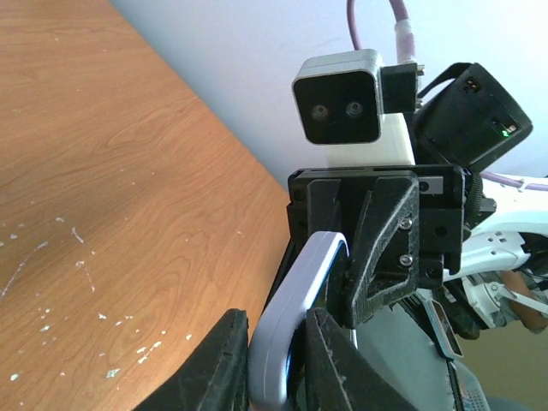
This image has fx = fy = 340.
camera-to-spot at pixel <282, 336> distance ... 3.4 inches
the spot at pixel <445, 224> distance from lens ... 7.3 inches
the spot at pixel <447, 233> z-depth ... 7.3 inches
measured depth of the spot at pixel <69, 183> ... 14.9 inches
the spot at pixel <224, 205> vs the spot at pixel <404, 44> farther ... The spot at pixel <224, 205>
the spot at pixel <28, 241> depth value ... 12.4 inches
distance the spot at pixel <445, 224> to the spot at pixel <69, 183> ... 15.0 inches
